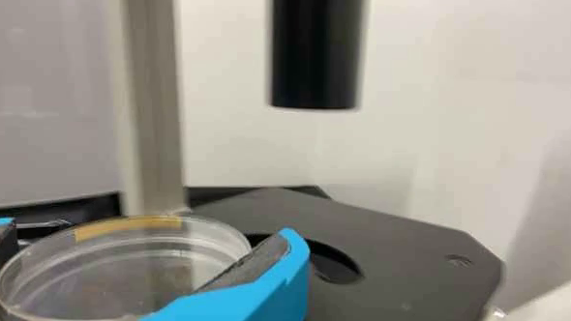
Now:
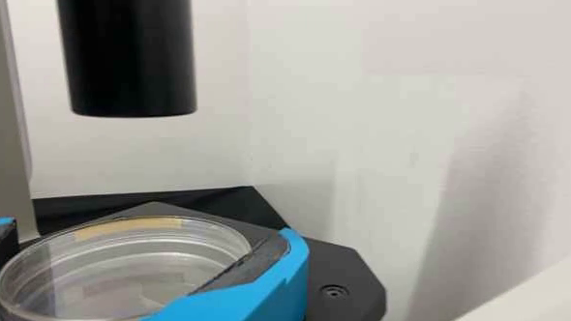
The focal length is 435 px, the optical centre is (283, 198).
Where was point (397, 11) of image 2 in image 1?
[487, 22]
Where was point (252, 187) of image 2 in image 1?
[315, 186]
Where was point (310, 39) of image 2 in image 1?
[391, 45]
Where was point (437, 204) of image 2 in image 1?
[520, 201]
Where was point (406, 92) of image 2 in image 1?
[493, 97]
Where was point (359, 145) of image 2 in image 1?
[439, 146]
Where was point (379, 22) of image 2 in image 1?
[468, 32]
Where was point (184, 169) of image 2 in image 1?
[254, 165]
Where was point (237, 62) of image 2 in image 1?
hidden
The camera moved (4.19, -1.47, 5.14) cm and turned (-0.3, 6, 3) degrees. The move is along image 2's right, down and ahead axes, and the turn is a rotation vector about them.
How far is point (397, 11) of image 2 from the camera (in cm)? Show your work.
Match in image 1: (487, 22)
Lens distortion: small
Corrected for the turn = (487, 22) rotated by (0.3, -6, -3) degrees = (425, 18)
Disparity in x = 425 - 397 = 28 px
Pixels from centre = 425 - 283 = 142 px
Depth = (focal length * move right - pixels from centre * move ahead) / disparity = (435 * 4.19 - 142 * 5.14) / 28 = (1822.65 - 729.88) / 28 = 1092.77 / 28 = 39.0 cm
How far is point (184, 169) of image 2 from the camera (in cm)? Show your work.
Match in image 1: (254, 165)
Lens distortion: small
Corrected for the turn = (254, 165) rotated by (0.3, -6, -3) degrees = (206, 165)
Disparity in x = 206 - 184 = 22 px
Pixels from centre = 206 - 283 = -77 px
Depth = (focal length * move right - pixels from centre * move ahead) / disparity = (435 * 4.19 - (-77) * 5.14) / 22 = (1822.65 - (-395.78)) / 22 = 2218.43 / 22 = 100.8 cm
